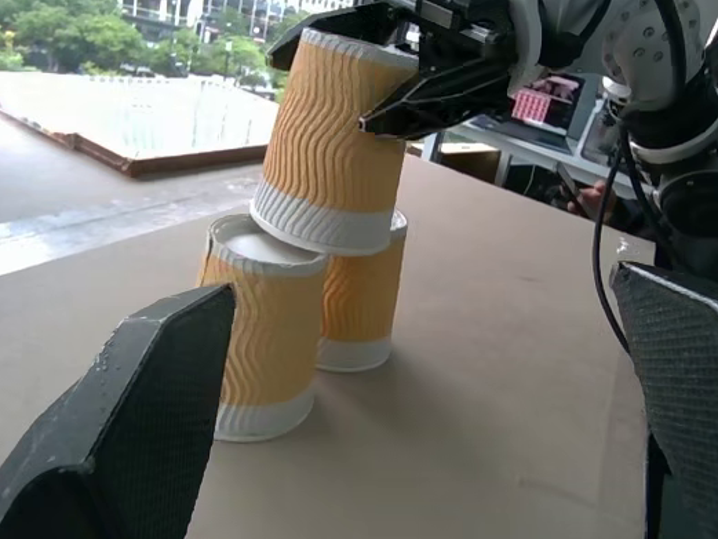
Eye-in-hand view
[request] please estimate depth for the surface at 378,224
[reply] 25.9 centimetres
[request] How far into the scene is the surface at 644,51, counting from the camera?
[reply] 29.9 centimetres
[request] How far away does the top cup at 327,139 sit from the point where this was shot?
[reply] 23.7 centimetres
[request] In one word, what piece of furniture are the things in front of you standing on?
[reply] Table
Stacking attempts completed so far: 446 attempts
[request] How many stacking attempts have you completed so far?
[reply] I have completed 446 stacking attempts so far.
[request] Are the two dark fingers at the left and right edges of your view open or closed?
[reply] They are open.
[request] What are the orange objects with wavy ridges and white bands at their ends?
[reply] They are paper cups.
